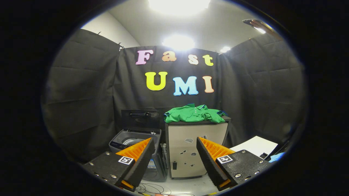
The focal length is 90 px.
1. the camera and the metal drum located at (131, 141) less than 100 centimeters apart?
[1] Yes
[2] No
1
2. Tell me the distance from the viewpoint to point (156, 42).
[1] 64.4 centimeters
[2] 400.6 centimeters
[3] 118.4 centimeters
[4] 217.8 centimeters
4
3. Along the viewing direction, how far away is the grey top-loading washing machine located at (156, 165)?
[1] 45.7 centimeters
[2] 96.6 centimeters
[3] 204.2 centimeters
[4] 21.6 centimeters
1
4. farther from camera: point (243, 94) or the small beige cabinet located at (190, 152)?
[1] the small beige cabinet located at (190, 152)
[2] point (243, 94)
2
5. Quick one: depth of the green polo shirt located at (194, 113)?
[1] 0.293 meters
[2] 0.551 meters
2
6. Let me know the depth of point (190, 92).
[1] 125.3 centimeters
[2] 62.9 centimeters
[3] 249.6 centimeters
1
